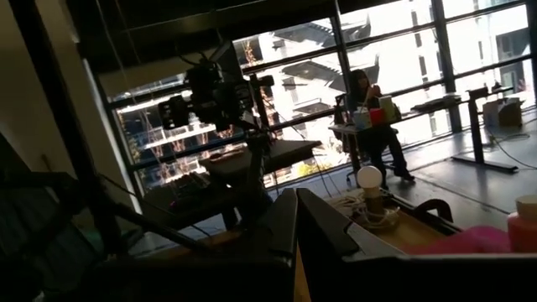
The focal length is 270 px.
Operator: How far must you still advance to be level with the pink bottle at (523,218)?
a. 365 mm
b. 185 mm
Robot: b.
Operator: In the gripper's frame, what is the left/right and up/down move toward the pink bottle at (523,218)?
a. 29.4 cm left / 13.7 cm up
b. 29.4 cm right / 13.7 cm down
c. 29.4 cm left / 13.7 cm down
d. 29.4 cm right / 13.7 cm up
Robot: b.
